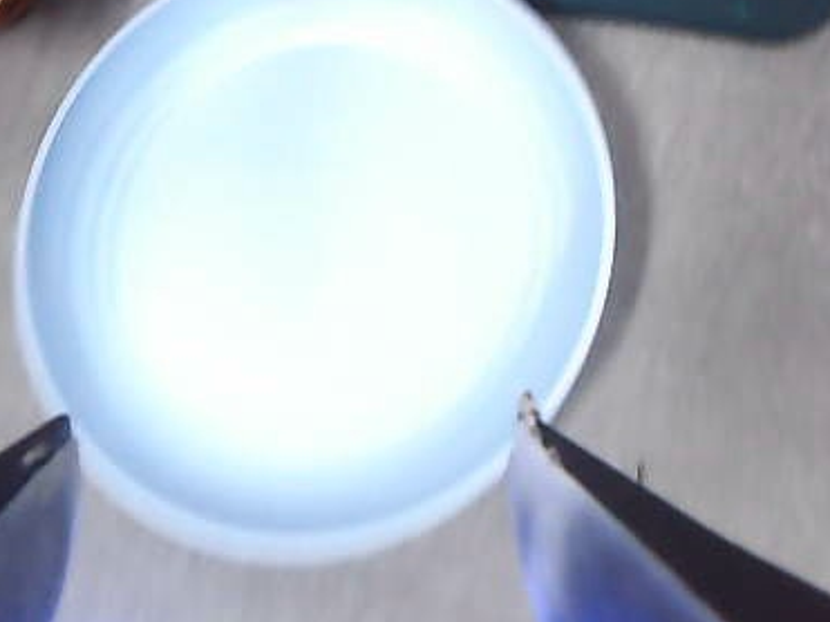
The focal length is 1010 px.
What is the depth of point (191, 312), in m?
0.35
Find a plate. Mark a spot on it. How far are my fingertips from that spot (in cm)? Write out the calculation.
Where the fingertips would meet: pixel (294, 442), depth ≈ 13.4 cm
Plate: pixel (318, 211), depth ≈ 34.3 cm
Forward = object depth - fingertip depth = 34.3 - 13.4 = 20.9 cm
Right of the fingertips ≈ 0.8 cm
Down from the fingertips ≈ -3.8 cm
Straight-line distance = √(forward² + right² + down²) = √(20.9² + 0.8² + (-3.8)²) = 21.3 cm
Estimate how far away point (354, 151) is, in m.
0.34
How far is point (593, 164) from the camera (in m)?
0.31
